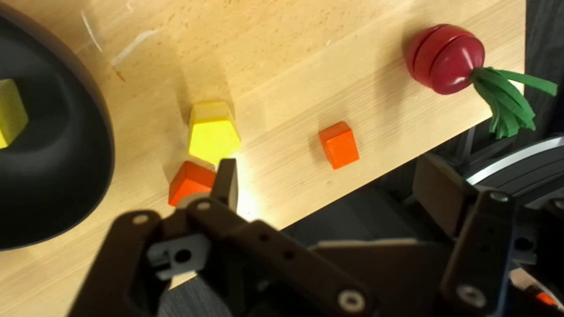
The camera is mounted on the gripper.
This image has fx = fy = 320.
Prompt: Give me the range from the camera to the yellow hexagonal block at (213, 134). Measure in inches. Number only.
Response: 10.2

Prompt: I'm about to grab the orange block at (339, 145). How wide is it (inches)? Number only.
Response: 1.2

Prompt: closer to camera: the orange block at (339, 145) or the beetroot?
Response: beetroot

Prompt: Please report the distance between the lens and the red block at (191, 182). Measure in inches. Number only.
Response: 11.4

